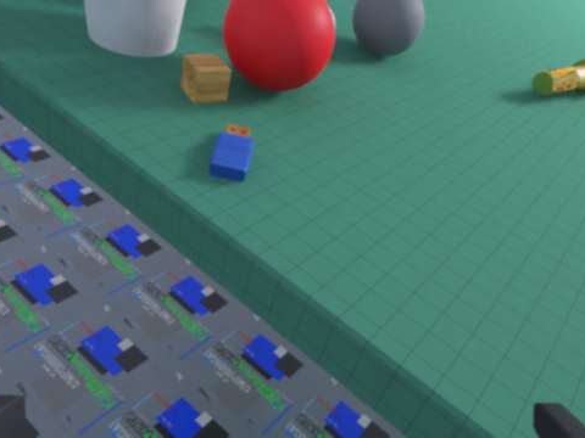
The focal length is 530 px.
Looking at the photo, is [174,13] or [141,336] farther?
[141,336]

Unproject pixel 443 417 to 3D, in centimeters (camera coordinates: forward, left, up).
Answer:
(18.5, -5.3, -7.0)

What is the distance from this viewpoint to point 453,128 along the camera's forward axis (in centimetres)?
35.8

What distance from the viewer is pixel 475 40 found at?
0.53 m

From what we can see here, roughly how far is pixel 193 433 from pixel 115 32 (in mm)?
894

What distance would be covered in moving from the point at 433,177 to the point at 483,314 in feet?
0.34

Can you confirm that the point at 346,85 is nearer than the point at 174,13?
No

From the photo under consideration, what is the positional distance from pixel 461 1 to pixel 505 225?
468mm

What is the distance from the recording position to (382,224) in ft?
0.83

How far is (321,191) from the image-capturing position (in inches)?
10.39

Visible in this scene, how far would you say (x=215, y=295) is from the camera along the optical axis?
131.7 centimetres

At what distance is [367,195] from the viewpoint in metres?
0.27

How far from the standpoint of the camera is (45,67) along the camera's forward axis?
0.29m

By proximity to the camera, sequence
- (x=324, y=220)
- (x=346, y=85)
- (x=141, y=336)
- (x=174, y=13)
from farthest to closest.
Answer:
(x=141, y=336) → (x=346, y=85) → (x=174, y=13) → (x=324, y=220)

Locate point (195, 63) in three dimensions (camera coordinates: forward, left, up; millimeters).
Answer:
(295, 53, 85)

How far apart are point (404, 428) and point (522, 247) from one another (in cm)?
12.0

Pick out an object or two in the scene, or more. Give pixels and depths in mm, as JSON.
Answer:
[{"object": "USB stick", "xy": [232, 153], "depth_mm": 258}, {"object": "bolt", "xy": [574, 78], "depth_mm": 444}, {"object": "cube", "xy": [205, 78], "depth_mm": 294}, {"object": "ball", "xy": [278, 40], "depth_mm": 292}]

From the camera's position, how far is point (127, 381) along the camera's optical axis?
109.1 cm
